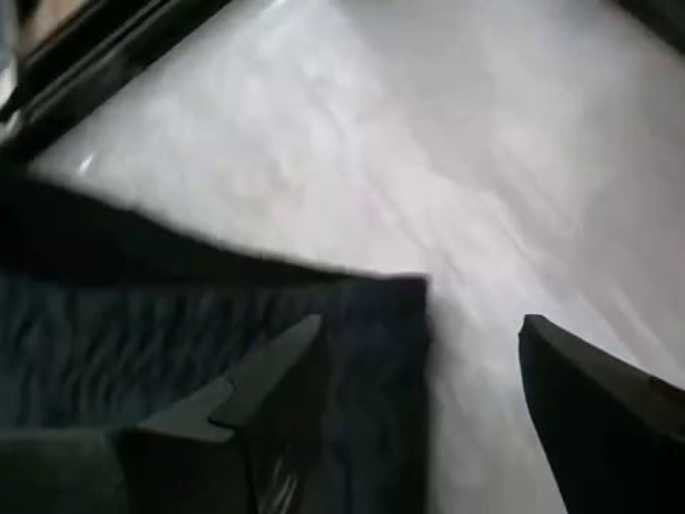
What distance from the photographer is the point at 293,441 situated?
78mm

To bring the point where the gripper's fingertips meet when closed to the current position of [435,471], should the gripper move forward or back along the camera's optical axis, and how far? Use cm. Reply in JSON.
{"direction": "forward", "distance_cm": 4.0}

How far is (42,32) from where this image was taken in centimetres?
32.0

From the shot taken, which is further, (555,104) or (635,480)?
(555,104)

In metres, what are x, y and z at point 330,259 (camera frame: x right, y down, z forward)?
(-0.004, 0.001, 0.193)

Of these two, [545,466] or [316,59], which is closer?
[545,466]

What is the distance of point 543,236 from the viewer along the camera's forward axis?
0.523 ft

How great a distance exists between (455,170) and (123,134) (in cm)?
20.3

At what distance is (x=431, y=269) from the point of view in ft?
0.568

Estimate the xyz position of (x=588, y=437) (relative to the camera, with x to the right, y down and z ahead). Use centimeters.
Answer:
(4.0, 3.0, 7.2)

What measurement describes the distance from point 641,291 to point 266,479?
0.429 feet

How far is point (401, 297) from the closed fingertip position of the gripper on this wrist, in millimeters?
61

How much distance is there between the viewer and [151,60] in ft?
0.953

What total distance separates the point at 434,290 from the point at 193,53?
21.1 centimetres

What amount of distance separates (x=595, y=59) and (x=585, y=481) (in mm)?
162

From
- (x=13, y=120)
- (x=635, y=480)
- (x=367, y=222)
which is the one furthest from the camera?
(x=13, y=120)

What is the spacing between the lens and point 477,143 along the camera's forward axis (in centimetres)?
18.2

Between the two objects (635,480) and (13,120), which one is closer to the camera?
(635,480)

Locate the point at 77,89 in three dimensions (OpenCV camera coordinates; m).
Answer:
(-0.158, -0.101, 0.291)

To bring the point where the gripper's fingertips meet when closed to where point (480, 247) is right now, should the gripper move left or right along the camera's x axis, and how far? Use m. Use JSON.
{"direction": "right", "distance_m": 0.031}

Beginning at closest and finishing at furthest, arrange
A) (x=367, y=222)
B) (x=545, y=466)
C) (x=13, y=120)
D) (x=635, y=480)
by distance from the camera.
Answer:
(x=635, y=480) → (x=545, y=466) → (x=367, y=222) → (x=13, y=120)

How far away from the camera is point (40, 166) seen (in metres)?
0.302

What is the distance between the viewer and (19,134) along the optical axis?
295 mm

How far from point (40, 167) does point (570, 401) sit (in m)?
0.328

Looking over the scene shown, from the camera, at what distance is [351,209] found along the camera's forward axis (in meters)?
0.198

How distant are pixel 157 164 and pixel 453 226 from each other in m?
0.171

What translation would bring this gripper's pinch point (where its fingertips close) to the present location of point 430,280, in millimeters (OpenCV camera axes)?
(13, -10, 64)
